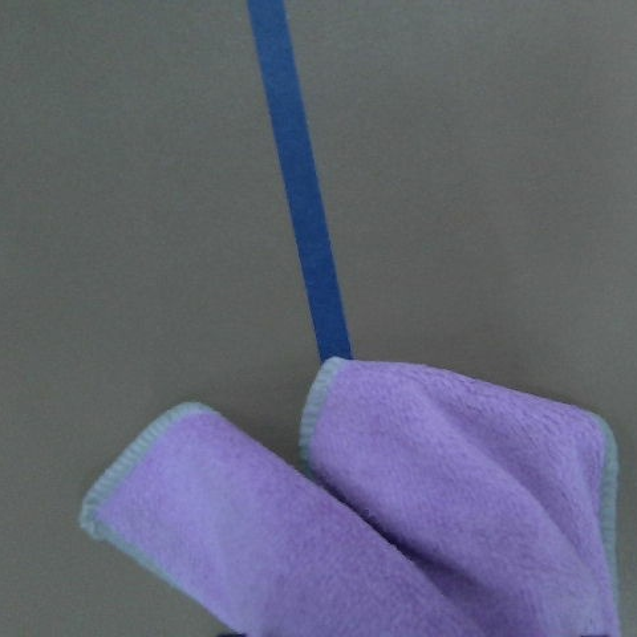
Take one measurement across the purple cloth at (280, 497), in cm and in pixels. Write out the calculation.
Physical size ≈ 16.7 cm
Endpoints: (86, 497), (613, 497)
Size in pixels = 613 - 86 = 527 px
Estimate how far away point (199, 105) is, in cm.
17.9
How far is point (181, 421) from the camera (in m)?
0.186
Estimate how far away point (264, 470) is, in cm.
17.1
